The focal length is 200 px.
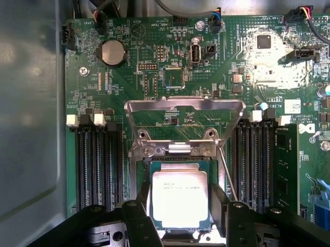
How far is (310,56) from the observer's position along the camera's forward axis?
154mm

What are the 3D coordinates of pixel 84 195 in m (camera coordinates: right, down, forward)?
(-0.066, 0.057, 0.164)

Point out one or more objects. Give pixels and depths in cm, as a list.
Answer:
- green motherboard (154, 57): 16.6 cm
- load plate (185, 109): 16.6 cm
- flat silver-topped square chip (181, 198): 13.6 cm

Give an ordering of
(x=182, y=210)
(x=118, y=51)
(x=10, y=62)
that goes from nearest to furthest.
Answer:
(x=10, y=62) → (x=182, y=210) → (x=118, y=51)

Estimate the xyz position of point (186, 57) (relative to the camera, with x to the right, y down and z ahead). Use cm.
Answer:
(1.8, -5.6, 16.6)

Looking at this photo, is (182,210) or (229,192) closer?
(182,210)

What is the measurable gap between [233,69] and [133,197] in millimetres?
132

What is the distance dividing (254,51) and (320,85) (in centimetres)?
6.1

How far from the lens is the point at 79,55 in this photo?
0.17m

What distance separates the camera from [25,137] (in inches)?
4.90

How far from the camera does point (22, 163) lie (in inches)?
4.75

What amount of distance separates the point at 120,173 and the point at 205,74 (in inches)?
4.15

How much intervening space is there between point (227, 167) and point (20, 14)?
175 millimetres

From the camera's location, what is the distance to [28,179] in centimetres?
12.6

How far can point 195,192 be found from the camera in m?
0.14

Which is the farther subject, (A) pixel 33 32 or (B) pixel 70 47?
(B) pixel 70 47

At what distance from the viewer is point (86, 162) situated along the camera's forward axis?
0.16 meters

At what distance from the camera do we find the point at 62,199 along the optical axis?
16.4 centimetres
